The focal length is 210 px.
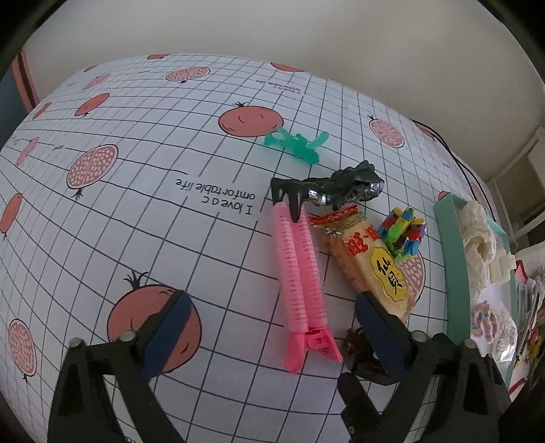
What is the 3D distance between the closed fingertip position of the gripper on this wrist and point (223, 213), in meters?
0.06

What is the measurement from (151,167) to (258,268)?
0.421 ft

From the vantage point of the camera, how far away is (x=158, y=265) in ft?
0.41

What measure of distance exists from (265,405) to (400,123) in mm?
413

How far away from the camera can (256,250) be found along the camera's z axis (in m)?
0.14

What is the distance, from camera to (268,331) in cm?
12.2

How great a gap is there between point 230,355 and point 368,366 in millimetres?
85

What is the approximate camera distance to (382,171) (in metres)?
0.20

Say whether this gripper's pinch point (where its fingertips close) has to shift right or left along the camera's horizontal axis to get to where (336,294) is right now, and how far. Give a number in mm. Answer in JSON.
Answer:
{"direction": "right", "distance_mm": 46}

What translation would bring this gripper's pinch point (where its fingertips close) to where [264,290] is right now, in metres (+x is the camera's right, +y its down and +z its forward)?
(-0.004, 0.001, 0.002)

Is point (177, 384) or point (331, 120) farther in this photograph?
point (331, 120)

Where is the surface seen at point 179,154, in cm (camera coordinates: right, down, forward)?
(-8.3, -7.2, 16.7)

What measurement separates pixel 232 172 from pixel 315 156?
0.08 meters

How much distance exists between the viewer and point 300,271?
0.12 metres

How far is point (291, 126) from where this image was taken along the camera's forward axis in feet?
0.68

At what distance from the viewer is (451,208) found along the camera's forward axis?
16.8 centimetres

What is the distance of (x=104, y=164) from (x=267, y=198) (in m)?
0.17

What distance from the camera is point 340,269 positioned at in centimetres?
14.7

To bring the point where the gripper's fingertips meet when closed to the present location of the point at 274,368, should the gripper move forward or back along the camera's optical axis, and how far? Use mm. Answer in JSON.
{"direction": "back", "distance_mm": 18}

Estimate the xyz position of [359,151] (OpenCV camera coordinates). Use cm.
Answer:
(10.0, -9.5, 21.0)

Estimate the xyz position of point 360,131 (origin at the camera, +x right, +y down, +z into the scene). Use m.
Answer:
(0.114, -0.133, 0.229)

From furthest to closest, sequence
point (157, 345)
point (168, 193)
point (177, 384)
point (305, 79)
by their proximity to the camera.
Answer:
point (305, 79), point (168, 193), point (177, 384), point (157, 345)

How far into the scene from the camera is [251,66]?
10.61 inches

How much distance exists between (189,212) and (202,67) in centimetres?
28.7

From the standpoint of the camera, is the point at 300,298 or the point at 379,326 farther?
the point at 300,298

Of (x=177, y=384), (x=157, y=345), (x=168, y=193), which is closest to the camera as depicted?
(x=157, y=345)

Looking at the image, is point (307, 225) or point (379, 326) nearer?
point (379, 326)
